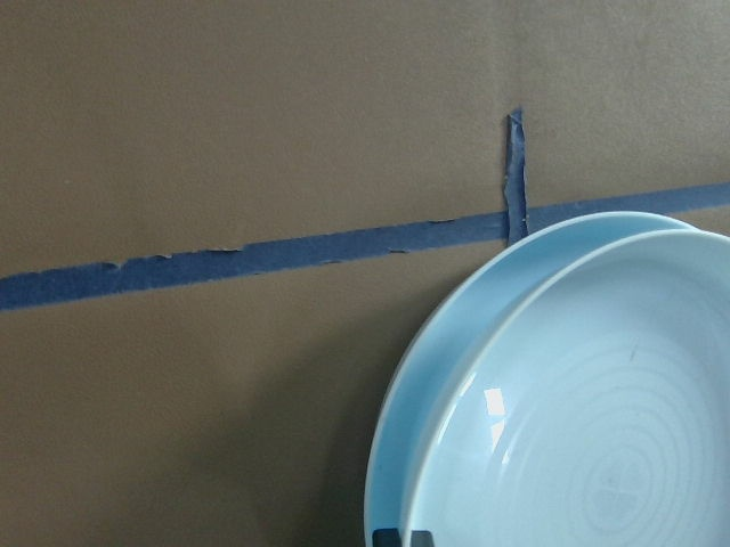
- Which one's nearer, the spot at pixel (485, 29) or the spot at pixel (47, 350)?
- The spot at pixel (47, 350).
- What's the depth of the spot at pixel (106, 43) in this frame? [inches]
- 5.8 in.
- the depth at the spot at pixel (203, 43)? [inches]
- 6.0 in.
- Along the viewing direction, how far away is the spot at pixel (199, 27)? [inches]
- 6.0 in.
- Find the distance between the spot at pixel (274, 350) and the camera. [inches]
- 6.7 in.
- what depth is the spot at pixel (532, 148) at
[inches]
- 7.5 in.
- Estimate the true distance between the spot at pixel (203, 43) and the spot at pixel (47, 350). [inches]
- 3.8 in.
